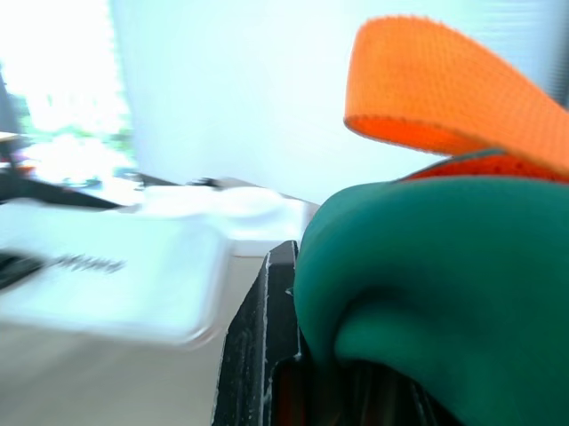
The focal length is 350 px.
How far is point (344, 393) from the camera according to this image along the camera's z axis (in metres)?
0.06

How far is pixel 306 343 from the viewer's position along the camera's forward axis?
59 millimetres

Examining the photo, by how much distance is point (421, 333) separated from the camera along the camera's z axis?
0.06 m

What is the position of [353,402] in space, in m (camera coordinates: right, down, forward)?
(0.013, 0.033, 0.060)

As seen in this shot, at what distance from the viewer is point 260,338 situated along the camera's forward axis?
0.195 ft

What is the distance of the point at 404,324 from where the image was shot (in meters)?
0.06

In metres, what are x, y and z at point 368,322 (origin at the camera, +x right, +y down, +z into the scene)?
(0.015, 0.018, 0.058)

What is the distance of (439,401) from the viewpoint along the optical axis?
0.175ft

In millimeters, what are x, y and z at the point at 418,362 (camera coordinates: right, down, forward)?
(22, 24, 55)

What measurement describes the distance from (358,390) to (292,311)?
0.02m

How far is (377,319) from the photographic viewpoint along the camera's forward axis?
5.8cm

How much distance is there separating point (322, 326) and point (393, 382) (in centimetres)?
1.4

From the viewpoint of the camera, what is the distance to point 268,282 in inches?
2.81

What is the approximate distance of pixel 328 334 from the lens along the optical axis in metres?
0.06
